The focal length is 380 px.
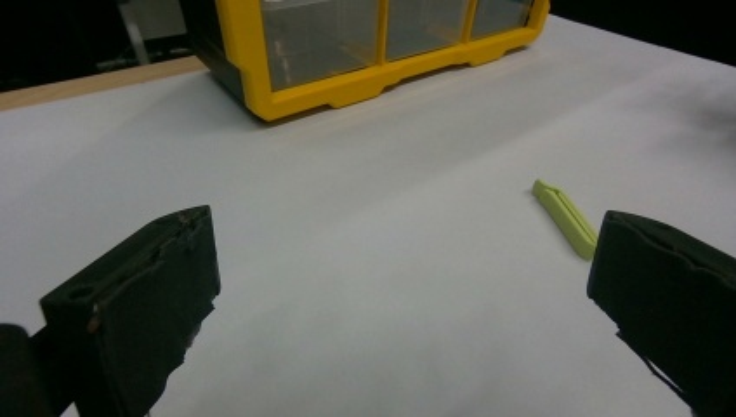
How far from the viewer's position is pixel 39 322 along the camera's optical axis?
17.5 centimetres

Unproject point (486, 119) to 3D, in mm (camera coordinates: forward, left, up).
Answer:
(346, -111, 82)

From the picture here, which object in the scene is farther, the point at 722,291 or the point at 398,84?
the point at 398,84

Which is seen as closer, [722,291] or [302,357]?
[722,291]

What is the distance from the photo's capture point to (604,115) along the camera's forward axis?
366 millimetres

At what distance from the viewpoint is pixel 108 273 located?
2.42 inches

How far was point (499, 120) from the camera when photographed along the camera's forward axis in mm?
344

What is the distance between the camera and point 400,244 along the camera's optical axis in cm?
22.6

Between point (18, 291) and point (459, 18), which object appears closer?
point (18, 291)

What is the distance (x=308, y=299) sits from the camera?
19.4 centimetres

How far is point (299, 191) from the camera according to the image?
255mm

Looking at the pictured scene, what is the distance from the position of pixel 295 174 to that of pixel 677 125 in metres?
0.365

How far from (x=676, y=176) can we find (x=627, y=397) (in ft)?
0.695

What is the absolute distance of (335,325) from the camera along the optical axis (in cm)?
18.4

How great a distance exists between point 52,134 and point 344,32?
24.4 cm

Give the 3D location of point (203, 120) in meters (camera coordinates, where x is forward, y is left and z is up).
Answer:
(0.314, 0.136, 0.073)

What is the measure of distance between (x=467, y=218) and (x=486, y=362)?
0.320 ft
